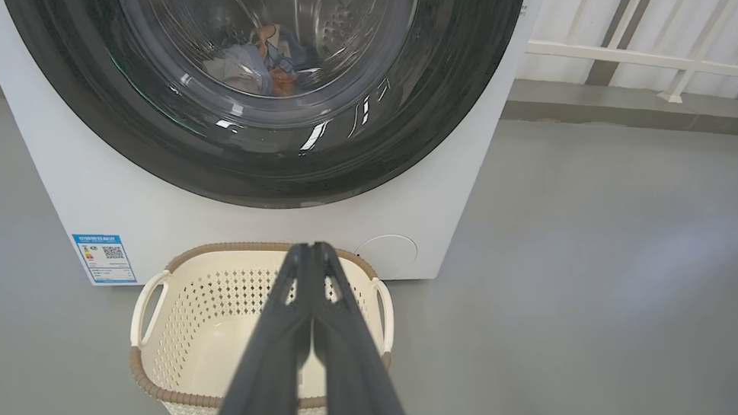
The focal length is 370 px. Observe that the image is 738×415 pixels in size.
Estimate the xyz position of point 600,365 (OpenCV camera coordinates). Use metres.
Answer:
(0.342, 0.236, 0.597)

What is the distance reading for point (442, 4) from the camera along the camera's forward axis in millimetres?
337

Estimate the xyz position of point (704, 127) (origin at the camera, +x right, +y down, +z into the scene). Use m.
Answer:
(1.235, -0.297, 1.459)

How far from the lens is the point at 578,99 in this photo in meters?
1.434

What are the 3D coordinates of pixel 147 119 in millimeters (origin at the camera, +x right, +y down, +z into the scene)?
(-229, -91, 351)

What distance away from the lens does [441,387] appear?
526mm

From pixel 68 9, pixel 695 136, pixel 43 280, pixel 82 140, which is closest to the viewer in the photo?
pixel 68 9

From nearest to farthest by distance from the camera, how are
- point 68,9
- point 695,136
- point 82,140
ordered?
point 68,9 → point 82,140 → point 695,136

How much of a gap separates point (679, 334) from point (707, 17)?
4.131 feet

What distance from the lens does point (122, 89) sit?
1.079 feet

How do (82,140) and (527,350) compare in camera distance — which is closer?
(82,140)

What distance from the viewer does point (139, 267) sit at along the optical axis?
1.706 ft

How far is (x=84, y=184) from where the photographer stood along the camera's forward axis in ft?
1.358

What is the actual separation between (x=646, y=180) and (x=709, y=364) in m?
0.622

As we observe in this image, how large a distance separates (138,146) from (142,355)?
22.2 cm

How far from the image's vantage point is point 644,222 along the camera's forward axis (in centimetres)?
93.0

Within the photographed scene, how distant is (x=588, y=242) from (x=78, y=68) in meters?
0.927

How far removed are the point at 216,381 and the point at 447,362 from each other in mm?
321

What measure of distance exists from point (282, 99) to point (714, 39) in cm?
166.6

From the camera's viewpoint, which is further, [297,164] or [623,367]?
[623,367]

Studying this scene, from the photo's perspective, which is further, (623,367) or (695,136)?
(695,136)

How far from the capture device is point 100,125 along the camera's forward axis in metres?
0.341

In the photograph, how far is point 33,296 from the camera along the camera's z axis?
0.511 metres
